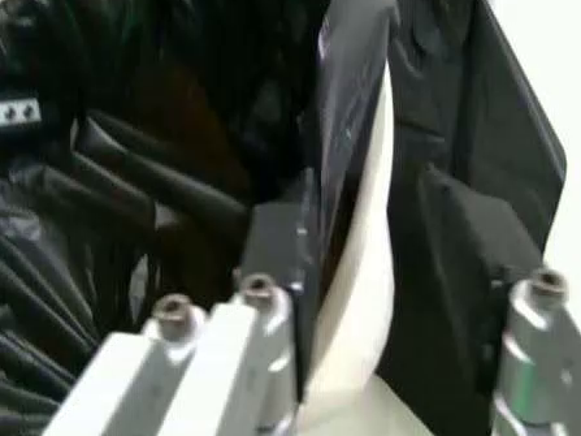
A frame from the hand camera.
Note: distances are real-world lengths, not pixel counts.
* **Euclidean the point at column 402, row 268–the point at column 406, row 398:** 4.7 inches
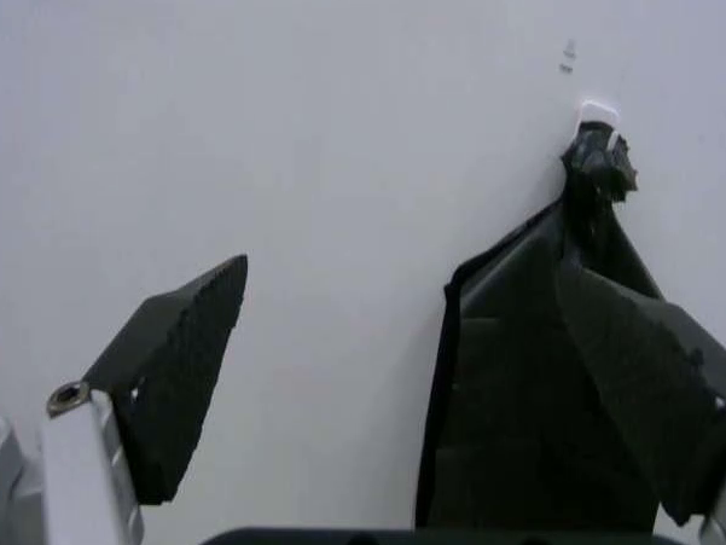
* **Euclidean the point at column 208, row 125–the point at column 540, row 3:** 15.3 inches
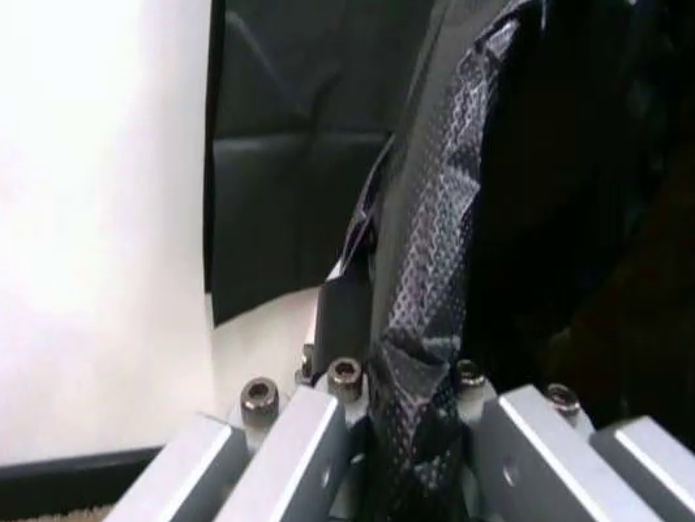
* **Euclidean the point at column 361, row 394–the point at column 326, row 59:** 10.0 inches
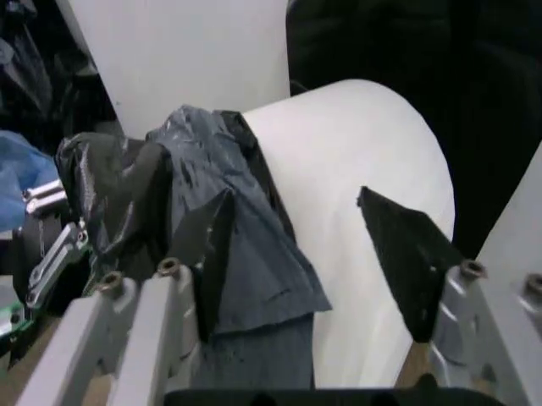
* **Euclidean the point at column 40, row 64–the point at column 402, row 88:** 40.0 inches
